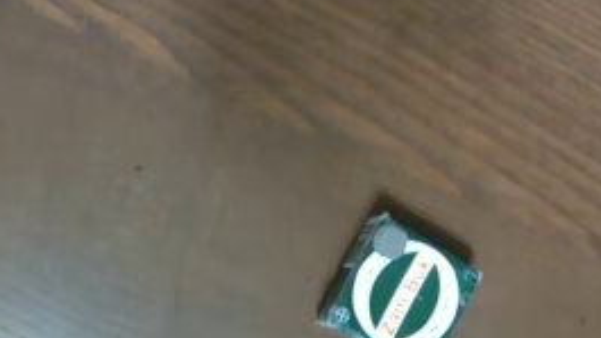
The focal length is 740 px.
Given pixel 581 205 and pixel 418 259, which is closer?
pixel 418 259

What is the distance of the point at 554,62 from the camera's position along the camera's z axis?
1.433ft

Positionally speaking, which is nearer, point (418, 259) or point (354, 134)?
point (418, 259)

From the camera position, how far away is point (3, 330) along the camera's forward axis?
0.359 m

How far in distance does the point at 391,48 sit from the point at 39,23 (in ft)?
0.617

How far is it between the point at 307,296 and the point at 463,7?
0.598ft

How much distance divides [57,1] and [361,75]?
166 millimetres

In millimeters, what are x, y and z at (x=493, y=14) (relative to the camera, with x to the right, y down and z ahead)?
(106, -85, 433)

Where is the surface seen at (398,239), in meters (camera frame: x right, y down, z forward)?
(0.049, 0.037, 0.381)

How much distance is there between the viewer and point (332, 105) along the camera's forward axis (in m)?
0.408

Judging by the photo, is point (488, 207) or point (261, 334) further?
point (488, 207)

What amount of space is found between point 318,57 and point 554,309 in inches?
7.58

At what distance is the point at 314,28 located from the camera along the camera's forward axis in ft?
1.347

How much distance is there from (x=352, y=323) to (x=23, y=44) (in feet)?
0.727

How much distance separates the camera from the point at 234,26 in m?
0.402

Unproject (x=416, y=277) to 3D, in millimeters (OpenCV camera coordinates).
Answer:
(58, 56, 380)

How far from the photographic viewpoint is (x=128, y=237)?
37.7 centimetres

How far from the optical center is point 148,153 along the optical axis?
38.4 centimetres

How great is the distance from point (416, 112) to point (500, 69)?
55 millimetres

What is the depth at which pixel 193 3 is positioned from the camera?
39.9cm

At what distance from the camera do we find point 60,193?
0.373 m
